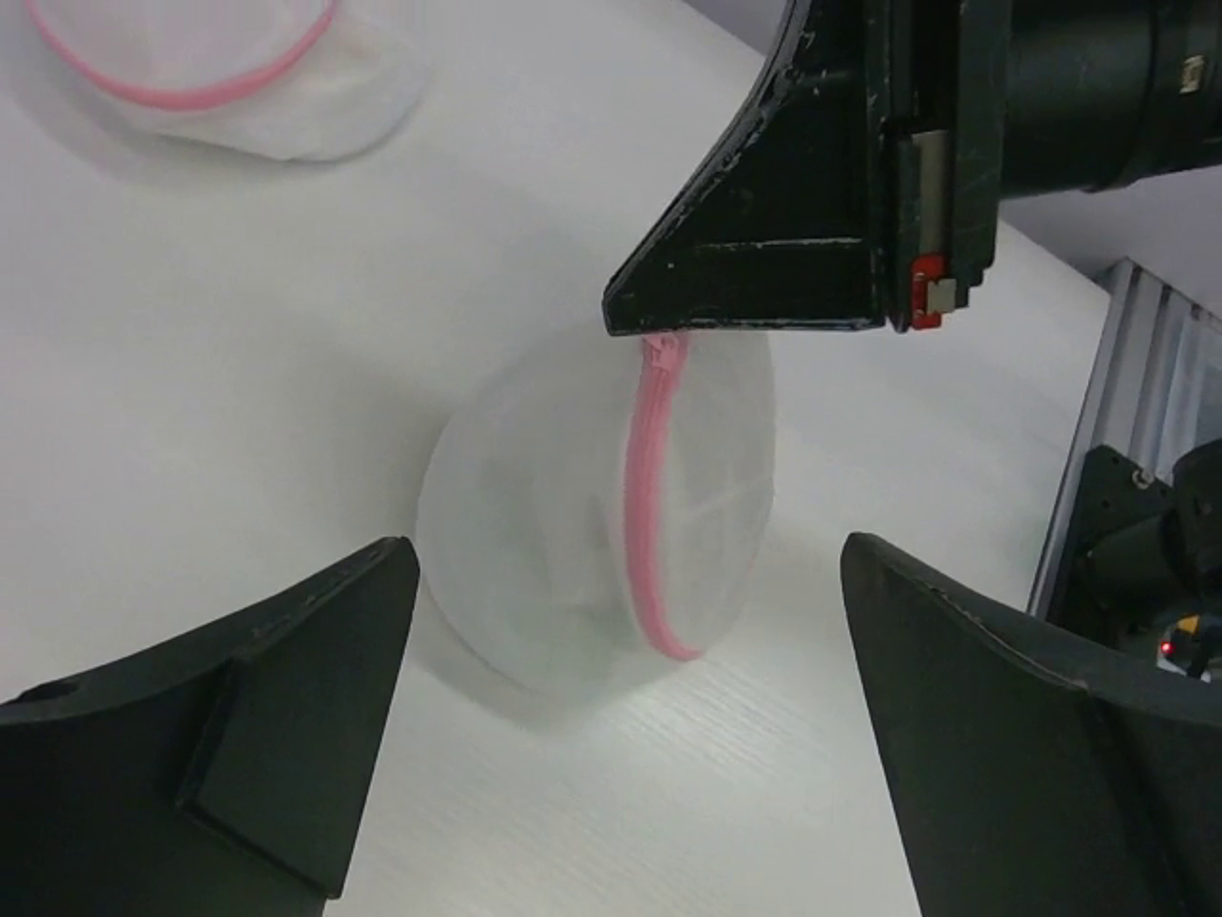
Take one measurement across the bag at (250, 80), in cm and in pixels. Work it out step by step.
Real size ≈ 16.9 cm
Endpoints: (88, 80), (422, 80)
Size in the image = 422 − 88 = 334 px
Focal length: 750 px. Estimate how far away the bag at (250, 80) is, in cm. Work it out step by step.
Depth = focal length × real size / size in the image = 750 × 16.9 / 334 = 37.9 cm
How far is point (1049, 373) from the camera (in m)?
0.54
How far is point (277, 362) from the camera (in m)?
0.38
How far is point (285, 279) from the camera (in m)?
0.40
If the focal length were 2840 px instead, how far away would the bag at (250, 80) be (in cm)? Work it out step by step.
Depth = focal length × real size / size in the image = 2840 × 16.9 / 334 = 143.7 cm
